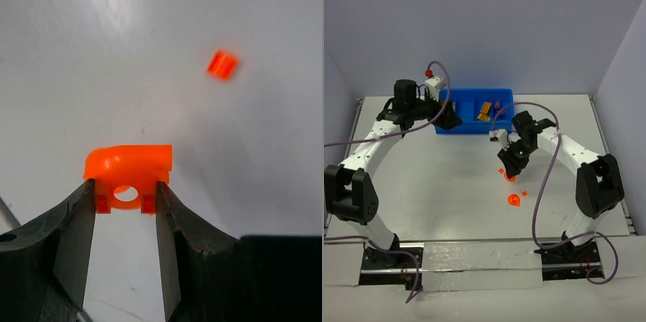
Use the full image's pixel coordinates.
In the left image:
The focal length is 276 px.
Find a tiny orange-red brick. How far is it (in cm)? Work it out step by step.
Location: (222, 65)
Opposite edges: (216, 77), (230, 53)
Size in the image = sqrt((230 - 216)**2 + (77 - 53)**2) = 28 px
Real size ~ 1.9 cm
Depth = focal length * real size / size in the image = 276 * 1.9 / 28 = 18.7 cm
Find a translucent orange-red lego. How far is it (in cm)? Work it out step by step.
Location: (128, 170)
Opposite edges: (84, 179), (168, 179)
Size in the image = 168 - 84 = 84 px
Real size ~ 4.5 cm
Depth = focal length * real size / size in the image = 276 * 4.5 / 84 = 14.8 cm
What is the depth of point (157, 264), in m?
0.290
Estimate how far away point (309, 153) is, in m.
0.199
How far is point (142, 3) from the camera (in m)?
0.189
